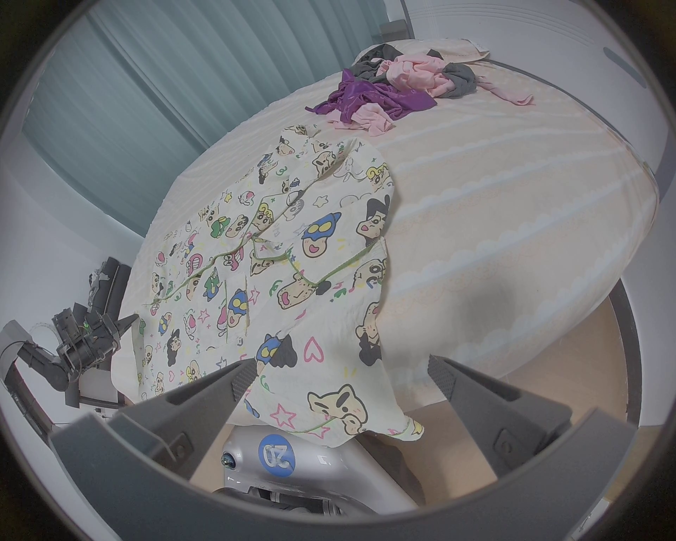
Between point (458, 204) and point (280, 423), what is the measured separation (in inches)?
11.48

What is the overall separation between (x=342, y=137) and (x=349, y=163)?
0.450 ft

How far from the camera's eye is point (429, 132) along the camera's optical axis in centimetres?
24.0

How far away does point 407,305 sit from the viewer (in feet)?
0.497

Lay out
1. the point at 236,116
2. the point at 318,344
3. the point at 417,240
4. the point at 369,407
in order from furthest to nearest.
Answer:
the point at 236,116 > the point at 417,240 > the point at 318,344 > the point at 369,407

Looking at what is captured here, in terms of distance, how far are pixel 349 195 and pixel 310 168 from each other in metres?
0.096

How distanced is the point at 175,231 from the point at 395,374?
676 millimetres

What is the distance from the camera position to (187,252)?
34.6 centimetres

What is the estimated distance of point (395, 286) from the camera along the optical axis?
0.163 meters

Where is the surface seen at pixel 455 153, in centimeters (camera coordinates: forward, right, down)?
(20.4, 16.7, -16.7)

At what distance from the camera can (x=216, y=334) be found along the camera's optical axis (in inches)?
8.26

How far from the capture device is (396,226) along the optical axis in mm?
188

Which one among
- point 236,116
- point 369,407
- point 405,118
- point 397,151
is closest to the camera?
point 369,407

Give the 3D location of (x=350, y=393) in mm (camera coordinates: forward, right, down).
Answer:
(125, 10, 95)

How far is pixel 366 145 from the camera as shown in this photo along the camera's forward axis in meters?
0.221

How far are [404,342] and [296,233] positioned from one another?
0.183m

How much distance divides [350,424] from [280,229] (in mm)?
249

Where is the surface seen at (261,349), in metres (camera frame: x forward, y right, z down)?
(0.173, -0.080, 0.081)

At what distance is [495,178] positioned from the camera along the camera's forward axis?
0.547 feet

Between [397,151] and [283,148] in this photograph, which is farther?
[283,148]

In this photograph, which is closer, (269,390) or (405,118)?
(269,390)

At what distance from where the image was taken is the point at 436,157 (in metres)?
0.212

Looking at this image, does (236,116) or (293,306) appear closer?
(293,306)
